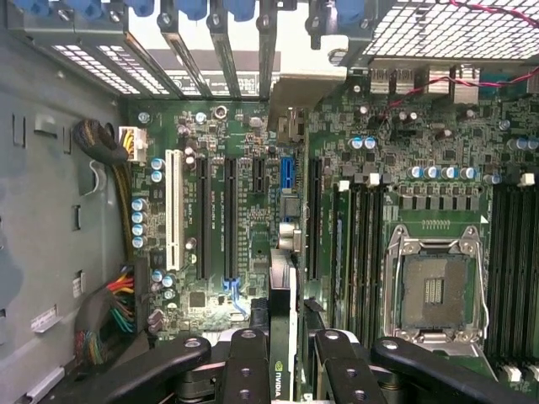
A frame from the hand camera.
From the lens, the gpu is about 13.1 cm away.
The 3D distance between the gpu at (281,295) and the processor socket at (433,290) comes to 17.7 cm.
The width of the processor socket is 7.8 cm.
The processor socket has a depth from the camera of 25.5 cm.
